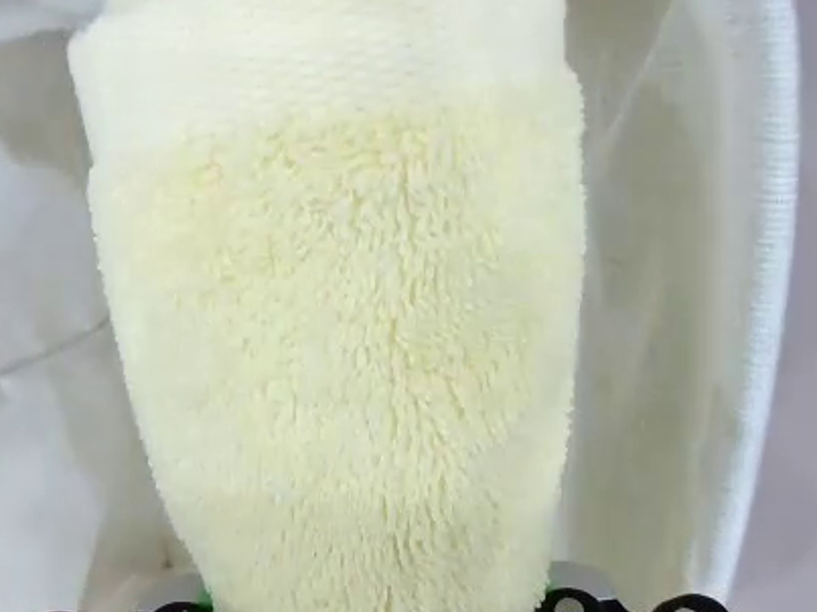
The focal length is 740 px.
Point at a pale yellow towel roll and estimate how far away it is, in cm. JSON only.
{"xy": [331, 98], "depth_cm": 7.7}
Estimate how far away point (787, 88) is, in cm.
10.3
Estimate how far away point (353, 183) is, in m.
0.080
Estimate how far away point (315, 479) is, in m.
0.092
